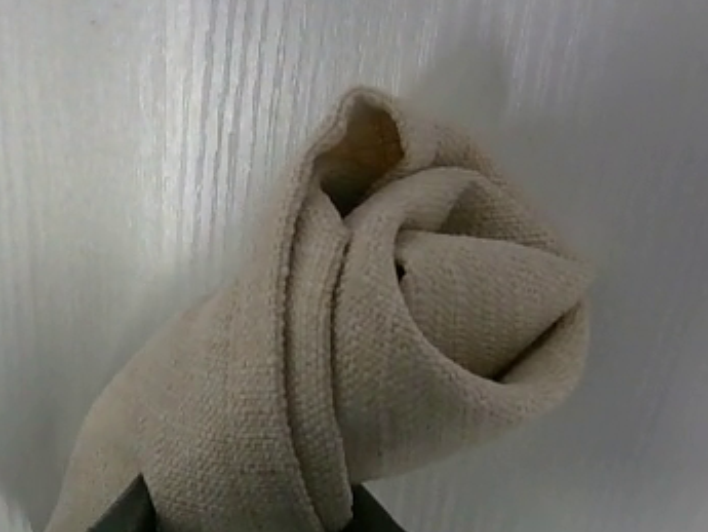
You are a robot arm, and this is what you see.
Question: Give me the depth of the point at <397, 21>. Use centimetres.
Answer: about 12.7 cm

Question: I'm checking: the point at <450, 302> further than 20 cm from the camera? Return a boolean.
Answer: false

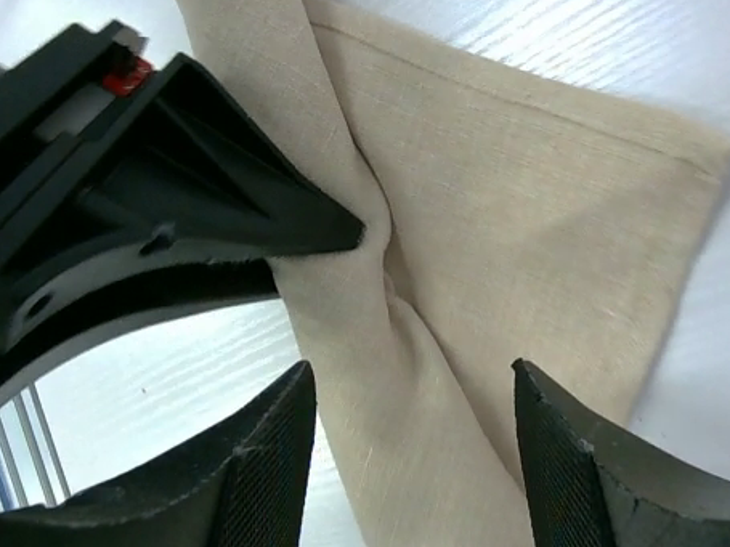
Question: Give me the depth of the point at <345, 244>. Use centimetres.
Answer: about 21.2 cm

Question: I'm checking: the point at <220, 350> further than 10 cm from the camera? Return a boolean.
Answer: true

